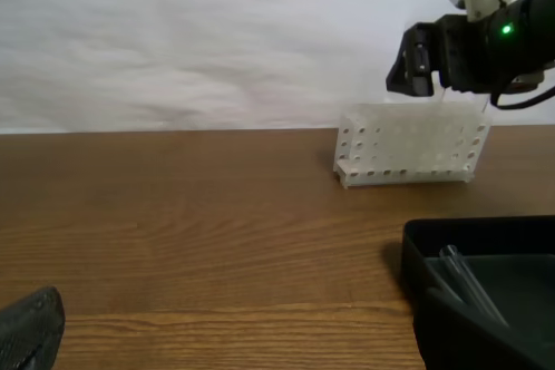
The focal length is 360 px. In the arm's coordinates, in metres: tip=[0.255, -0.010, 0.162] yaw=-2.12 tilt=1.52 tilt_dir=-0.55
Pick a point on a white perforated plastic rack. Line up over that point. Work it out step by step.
White perforated plastic rack: pixel (409, 144)
Going straight down, the gripper lands: below the picture
Offset right in the picture ≈ 0.193 m
Offset up in the picture ≈ 0.355 m
Picture right, in the arm's axes = (cos(yaw), sin(yaw)) = (cos(-2.12), sin(-2.12)) = (-0.522, -0.853)
Picture up, in the arm's axes = (-sin(yaw), cos(yaw)) = (0.853, -0.522)
Move = offset right × picture right + offset up × picture up = 0.193 × (-0.522, -0.853) + 0.355 × (0.853, -0.522) = (0.202, -0.350) m
Target = tip + move = (0.255, -0.010) + (0.202, -0.350) = (0.457, -0.360) m
Length of the move = √(0.202² + (-0.350)²) = 0.404 m
Lined up before moving (within 0.02 m)? 0.404 ≥ 0.02, so no
